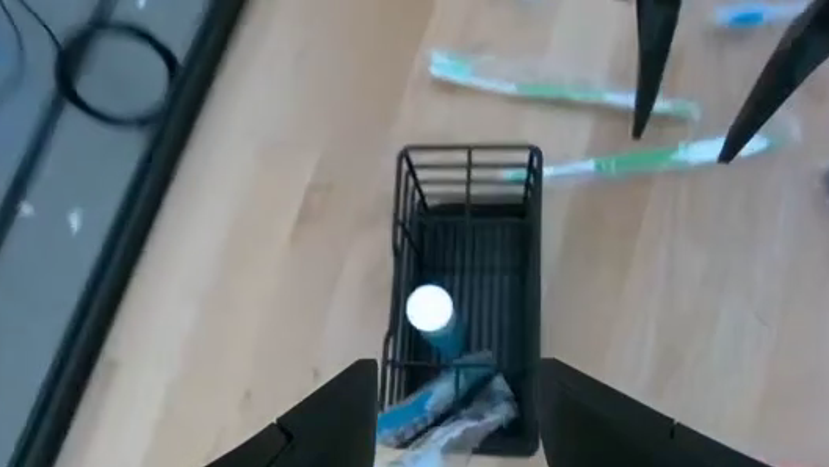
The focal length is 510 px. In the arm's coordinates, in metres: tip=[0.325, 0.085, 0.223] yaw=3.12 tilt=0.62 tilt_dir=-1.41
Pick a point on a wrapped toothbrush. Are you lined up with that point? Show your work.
Wrapped toothbrush: pixel (475, 420)
Spot straight below the gripper: (470, 405)
Error right in the image ≈ 0.003 m
Error up in the image ≈ -0.009 m
Image right, in the arm's axes = (cos(yaw), sin(yaw)) = (cos(3.12), sin(3.12)) = (-1.000, 0.022)
Image up, in the arm's axes = (-sin(yaw), cos(yaw)) = (-0.022, -1.000)
Move = error right × image right + error up × image up = 0.003 × (-1.000, 0.022) + (-0.009) × (-0.022, -1.000) = (-0.003, 0.009) m
Goal = tip + move = (0.325, 0.085) + (-0.003, 0.009) = (0.322, 0.094) m
Distance to move = √((-0.003)² + 0.009²) = 0.009 m
Lined up (within 0.02 m)? 0.009 < 0.02, so yes
